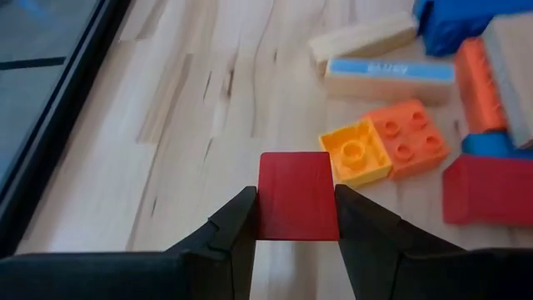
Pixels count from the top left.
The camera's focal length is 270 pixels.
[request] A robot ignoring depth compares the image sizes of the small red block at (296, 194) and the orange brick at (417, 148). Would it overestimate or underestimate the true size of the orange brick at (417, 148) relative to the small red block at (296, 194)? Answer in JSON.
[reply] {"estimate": "underestimate"}
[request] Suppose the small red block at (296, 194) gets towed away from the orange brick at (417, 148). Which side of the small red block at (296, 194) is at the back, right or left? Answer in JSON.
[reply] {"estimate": "right"}
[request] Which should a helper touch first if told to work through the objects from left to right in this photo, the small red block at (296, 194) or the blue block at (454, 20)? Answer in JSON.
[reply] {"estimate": "the small red block"}
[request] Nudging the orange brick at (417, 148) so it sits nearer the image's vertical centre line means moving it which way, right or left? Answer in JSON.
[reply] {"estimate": "left"}
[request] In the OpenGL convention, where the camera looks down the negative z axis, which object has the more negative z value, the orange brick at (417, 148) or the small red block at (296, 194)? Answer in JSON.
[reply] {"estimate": "the orange brick"}
